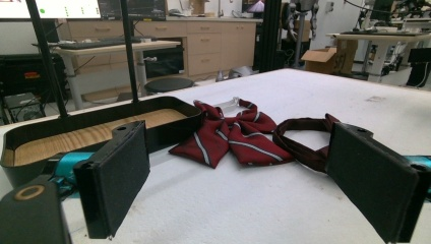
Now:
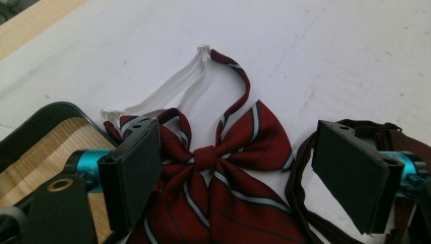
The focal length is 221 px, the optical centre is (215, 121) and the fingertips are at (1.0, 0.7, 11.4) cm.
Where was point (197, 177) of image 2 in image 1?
[225, 124]
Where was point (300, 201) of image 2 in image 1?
[280, 135]
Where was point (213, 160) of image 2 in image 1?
[234, 120]
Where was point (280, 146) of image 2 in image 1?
[271, 125]
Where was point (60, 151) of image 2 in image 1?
[159, 115]
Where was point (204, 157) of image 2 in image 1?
[229, 119]
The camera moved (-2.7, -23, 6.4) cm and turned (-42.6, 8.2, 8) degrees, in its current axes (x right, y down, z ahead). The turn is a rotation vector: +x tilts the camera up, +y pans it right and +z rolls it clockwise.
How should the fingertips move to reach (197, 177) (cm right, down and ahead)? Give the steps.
Same point in image 1: (225, 124)
Lens distortion: small
With the camera's turn undone = (225, 124) rotated by (42.6, -8.2, -8) degrees = (175, -76)
Shift in y = -76 - 177 = -253 px
Pixels from centre = -76 - 121 = -197 px
Depth = (focal length * move down - pixels from centre * move ahead) / shift = (221 * (-23) - (-197) * 6.4) / (-253) = (-5083 - (-1260.8)) / (-253) = -3822.2 / (-253) = 15.1 cm
Right of the camera = (x - centre x) * depth / focal length = (197 - 215) * 15.1 / 221 = -1.2 cm
Down from the camera = (y - centre y) * depth / focal length = (177 - 121) * 15.1 / 221 = 3.8 cm
From the fingertips = (right, down, depth) - fingertips = (-1.2, 3.8, 15.1) - (1.0, 0.7, 11.4) = (-2.2, 3.1, 3.7) cm
Would closing now pinch that exact spot? no
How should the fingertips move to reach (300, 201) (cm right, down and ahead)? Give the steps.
Same point in image 1: (280, 135)
Lens distortion: small
With the camera's turn undone = (280, 135) rotated by (42.6, -8.2, -8) degrees = (247, -65)
Shift in y = -65 - 201 = -266 px
Pixels from centre = -65 - 121 = -186 px
Depth = (focal length * move down - pixels from centre * move ahead) / shift = (221 * (-23) - (-186) * 6.4) / (-266) = (-5083 - (-1190.4)) / (-266) = -3892.6 / (-266) = 14.6 cm
Right of the camera = (x - centre x) * depth / focal length = (300 - 215) * 14.6 / 221 = 5.6 cm
Down from the camera = (y - centre y) * depth / focal length = (201 - 121) * 14.6 / 221 = 5.3 cm
From the fingertips = (right, down, depth) - fingertips = (5.6, 5.3, 14.6) - (1.0, 0.7, 11.4) = (4.6, 4.6, 3.2) cm
Would closing now pinch that exact spot? no
